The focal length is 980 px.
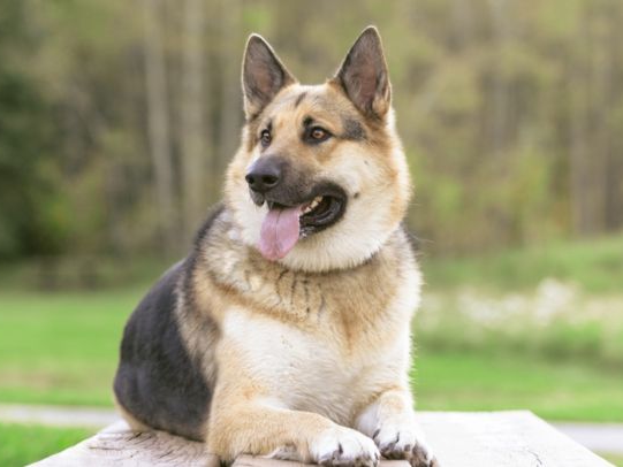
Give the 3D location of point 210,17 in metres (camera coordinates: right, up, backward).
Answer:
(-2.91, 6.20, -28.14)

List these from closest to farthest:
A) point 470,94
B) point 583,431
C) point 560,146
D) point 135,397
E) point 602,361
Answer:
1. point 135,397
2. point 583,431
3. point 602,361
4. point 470,94
5. point 560,146

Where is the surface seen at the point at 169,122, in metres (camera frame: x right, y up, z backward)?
(-4.60, 3.61, -31.82)

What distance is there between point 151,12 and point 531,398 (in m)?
20.1

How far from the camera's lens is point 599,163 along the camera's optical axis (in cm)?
3973

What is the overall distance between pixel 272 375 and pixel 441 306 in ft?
43.5

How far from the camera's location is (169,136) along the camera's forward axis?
31.6 m

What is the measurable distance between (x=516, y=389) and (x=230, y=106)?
2039cm

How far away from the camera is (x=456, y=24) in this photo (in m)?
34.5

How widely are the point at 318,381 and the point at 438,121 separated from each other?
2775cm

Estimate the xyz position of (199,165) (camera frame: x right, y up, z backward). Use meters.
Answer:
(-3.26, 2.00, -28.59)

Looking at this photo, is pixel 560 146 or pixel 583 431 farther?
pixel 560 146

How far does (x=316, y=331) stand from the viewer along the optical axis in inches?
133

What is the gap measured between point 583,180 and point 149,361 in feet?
119

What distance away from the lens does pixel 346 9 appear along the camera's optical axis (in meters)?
28.1

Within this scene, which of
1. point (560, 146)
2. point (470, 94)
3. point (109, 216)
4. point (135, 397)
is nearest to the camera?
point (135, 397)

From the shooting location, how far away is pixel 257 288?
3488mm

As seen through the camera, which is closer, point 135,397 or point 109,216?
point 135,397

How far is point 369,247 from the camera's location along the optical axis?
11.8 ft

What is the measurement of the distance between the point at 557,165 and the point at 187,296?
37184mm

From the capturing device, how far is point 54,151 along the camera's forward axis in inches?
1368

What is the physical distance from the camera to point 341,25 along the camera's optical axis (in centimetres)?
2653

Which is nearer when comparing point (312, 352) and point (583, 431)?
point (312, 352)
